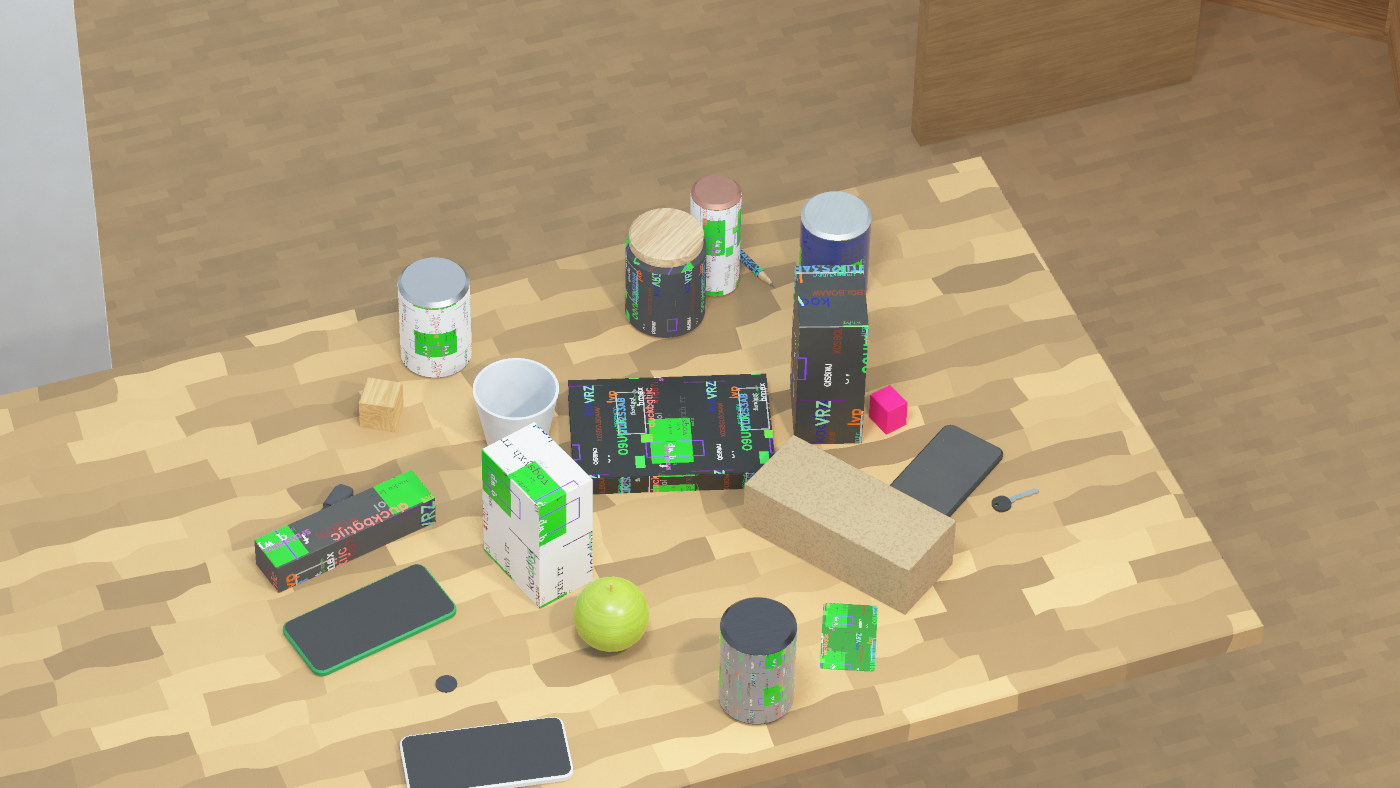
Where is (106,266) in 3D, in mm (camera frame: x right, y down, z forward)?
(-770, -165, 6007)

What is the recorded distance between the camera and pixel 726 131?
620.7cm

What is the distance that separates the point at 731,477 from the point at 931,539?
0.24m

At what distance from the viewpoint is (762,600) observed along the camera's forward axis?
444.7cm

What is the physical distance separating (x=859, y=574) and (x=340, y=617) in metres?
0.51

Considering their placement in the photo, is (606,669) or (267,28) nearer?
(606,669)

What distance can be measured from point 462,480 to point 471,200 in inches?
56.95

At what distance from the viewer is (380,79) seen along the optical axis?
20.566 ft

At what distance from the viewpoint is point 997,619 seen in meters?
4.58

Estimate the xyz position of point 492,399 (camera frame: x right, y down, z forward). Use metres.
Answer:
(-0.212, 0.006, 4.731)

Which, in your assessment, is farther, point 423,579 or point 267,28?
point 267,28

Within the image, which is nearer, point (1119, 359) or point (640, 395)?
point (640, 395)

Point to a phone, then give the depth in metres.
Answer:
(948, 469), 4.712 metres

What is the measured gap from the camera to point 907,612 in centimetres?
458.6

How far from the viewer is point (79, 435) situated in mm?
4736

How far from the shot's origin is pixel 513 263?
6.02 m

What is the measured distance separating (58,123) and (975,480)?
1138 mm

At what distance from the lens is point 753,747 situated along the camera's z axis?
4.46 metres

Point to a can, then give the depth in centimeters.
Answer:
(757, 660), 440.9 centimeters
